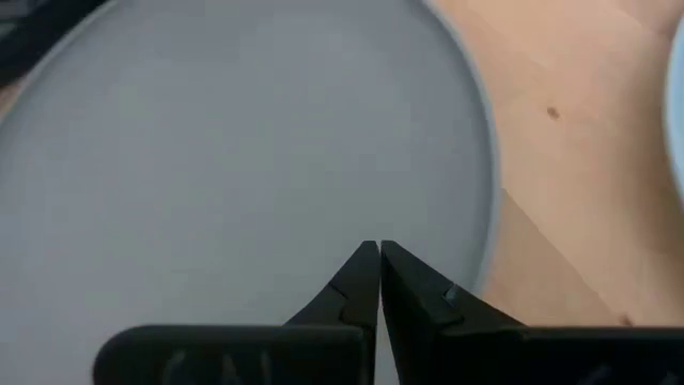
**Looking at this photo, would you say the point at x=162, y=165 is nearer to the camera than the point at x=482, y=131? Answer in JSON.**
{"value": false}

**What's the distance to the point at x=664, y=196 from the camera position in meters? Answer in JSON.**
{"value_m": 0.124}

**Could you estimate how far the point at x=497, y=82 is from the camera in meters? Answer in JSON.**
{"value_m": 0.150}

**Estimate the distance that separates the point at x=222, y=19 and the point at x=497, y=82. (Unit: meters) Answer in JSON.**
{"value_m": 0.150}

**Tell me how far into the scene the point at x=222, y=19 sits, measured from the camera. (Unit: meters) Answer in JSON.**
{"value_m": 0.194}

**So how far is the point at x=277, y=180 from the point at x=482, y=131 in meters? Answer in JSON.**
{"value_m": 0.092}

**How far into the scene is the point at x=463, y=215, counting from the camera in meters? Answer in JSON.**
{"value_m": 0.137}

